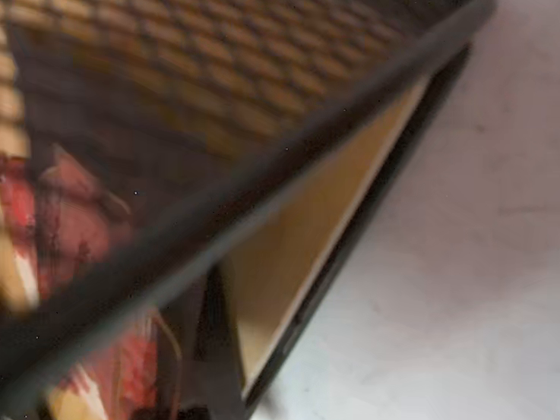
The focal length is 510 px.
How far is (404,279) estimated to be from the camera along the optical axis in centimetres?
10.0

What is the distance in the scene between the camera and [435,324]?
0.332ft

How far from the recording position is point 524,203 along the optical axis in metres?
0.082

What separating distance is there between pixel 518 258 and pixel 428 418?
4.1 centimetres

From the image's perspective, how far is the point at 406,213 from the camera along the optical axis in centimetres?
9.3

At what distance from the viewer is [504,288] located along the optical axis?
0.297 feet

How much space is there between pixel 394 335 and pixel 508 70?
5.3cm

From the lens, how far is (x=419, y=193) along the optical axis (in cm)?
9.0

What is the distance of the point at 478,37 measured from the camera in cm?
7.4

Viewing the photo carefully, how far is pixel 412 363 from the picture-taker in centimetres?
10.8

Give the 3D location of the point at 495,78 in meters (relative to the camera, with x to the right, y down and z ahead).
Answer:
(0.029, -0.017, 0.075)

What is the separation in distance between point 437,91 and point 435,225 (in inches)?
0.87

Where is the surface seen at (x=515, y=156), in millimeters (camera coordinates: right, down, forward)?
(32, -8, 79)

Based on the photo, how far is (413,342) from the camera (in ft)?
0.347

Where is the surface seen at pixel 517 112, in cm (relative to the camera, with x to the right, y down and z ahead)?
(3.1, -1.3, 7.6)
